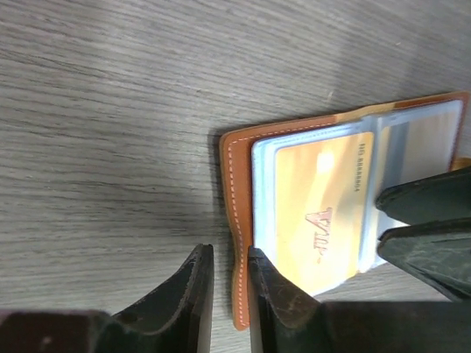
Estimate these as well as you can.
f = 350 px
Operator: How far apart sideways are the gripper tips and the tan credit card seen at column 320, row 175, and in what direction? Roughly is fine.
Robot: Right: 0.04 m
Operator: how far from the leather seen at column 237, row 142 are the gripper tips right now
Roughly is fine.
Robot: 0.05 m
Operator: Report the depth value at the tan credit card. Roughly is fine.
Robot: 0.16 m
